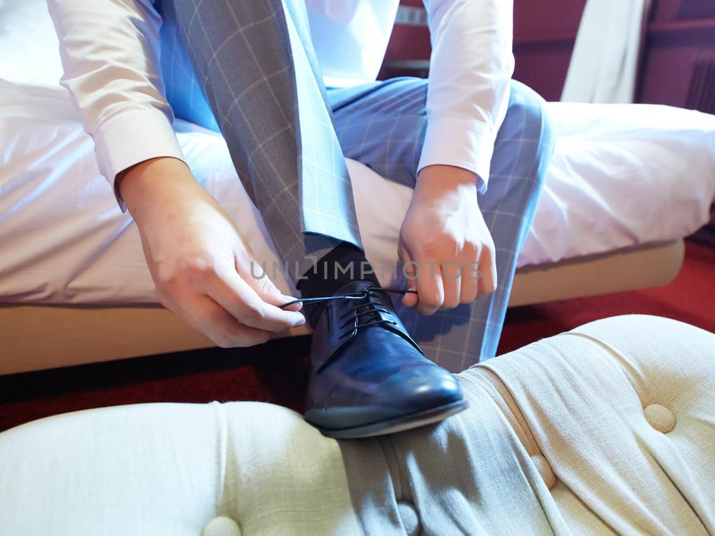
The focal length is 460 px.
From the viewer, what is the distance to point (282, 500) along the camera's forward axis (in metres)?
0.32

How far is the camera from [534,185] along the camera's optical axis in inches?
24.2

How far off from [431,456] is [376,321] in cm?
14

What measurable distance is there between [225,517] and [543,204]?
0.66m

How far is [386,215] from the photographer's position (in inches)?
25.9

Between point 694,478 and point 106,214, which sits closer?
point 694,478

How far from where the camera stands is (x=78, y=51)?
483 millimetres

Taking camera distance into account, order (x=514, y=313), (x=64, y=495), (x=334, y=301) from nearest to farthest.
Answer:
(x=64, y=495)
(x=334, y=301)
(x=514, y=313)

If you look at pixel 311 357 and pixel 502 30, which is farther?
pixel 502 30

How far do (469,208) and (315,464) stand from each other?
1.05 ft

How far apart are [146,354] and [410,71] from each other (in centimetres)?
172

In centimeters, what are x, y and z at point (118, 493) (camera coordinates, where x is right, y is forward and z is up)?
(-15, 29, -14)

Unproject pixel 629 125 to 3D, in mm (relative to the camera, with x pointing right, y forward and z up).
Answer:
(526, 885, 275)

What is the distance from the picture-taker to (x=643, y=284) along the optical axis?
101 cm

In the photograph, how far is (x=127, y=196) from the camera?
1.54 ft

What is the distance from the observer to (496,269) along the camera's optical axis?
0.58 meters

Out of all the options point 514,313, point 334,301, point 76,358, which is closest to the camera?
point 334,301

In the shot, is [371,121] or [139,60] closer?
[139,60]

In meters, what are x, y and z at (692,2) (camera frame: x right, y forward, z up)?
(1.23, 1.68, 0.98)

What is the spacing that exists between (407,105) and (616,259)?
23.0 inches

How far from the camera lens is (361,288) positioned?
0.48m

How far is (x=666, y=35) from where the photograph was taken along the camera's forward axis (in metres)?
1.77

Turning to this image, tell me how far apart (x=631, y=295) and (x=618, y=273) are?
43 cm
